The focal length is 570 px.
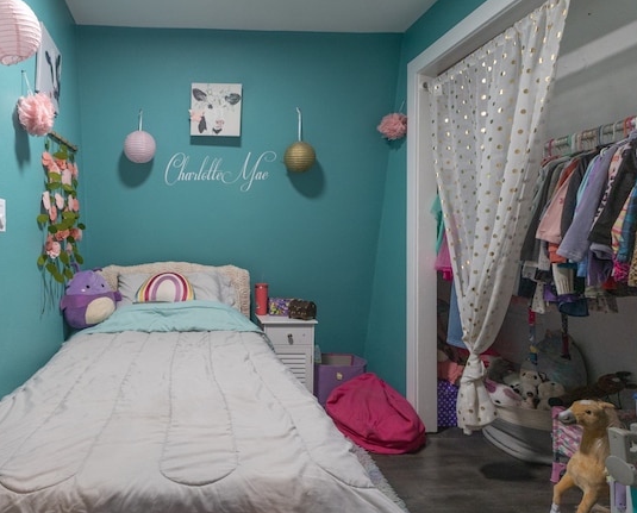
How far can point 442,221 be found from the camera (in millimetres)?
3280

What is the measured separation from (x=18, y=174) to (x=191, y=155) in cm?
156

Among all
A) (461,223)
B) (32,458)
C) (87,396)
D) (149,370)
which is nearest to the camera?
(32,458)

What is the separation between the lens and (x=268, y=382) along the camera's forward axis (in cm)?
199

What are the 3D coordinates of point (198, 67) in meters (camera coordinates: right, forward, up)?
(-0.78, 3.69, 1.23)

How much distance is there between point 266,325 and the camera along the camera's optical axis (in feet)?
11.3

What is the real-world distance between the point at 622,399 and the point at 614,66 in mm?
1703

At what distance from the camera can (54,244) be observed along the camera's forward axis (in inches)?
106

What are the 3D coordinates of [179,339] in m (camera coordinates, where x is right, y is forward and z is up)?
(-0.67, 2.73, -0.40)

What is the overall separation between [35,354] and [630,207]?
242cm

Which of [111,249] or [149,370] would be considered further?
[111,249]

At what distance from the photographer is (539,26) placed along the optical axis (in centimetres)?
229

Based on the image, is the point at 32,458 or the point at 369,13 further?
the point at 369,13

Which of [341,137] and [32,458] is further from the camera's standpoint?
[341,137]

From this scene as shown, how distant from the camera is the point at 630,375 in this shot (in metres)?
2.82

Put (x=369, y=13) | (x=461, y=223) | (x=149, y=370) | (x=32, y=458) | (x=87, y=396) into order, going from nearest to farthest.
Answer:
(x=32, y=458) < (x=87, y=396) < (x=149, y=370) < (x=461, y=223) < (x=369, y=13)

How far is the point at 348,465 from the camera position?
4.45 feet

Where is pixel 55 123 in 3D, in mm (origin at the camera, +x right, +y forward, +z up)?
(-1344, 2907, 681)

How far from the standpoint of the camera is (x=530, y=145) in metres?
2.32

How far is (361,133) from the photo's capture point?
3.85m

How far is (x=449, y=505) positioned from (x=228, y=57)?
2.92m

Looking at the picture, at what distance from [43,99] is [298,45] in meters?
1.92

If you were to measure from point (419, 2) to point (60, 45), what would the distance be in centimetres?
199
